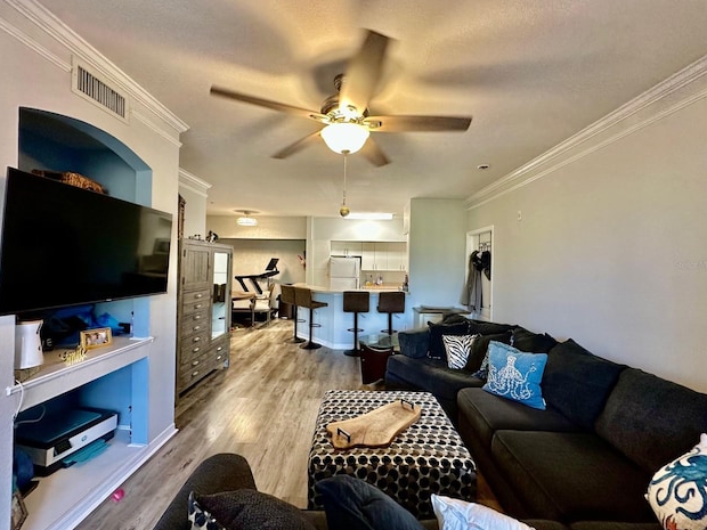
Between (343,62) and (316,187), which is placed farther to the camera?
(316,187)

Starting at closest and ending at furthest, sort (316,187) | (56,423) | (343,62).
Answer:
(343,62) < (56,423) < (316,187)

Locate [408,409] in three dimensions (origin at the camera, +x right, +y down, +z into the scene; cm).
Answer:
(38, 98, 225)

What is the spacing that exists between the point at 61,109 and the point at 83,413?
2.16m

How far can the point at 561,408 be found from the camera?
2.31 m

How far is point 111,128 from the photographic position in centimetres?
207

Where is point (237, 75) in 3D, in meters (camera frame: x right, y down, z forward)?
(-0.71, -1.16, 2.02)

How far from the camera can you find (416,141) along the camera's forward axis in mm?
2989

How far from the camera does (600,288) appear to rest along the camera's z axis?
261 centimetres

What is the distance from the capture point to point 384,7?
57.9 inches

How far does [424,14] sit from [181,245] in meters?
3.08

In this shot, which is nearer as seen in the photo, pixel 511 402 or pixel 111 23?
pixel 111 23

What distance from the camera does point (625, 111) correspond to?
90.8 inches

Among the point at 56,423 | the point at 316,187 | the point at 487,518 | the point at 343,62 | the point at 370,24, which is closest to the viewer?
the point at 487,518

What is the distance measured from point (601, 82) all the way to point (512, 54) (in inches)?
28.1

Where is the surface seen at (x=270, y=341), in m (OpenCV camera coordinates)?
(-1.59, 1.47, 6.36)

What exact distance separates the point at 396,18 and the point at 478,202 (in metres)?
3.99

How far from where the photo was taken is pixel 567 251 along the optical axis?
9.93ft

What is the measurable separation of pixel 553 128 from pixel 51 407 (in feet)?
14.8

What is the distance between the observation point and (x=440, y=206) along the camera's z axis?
553cm

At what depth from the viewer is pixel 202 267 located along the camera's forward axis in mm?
4013

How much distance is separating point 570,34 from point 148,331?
10.5ft
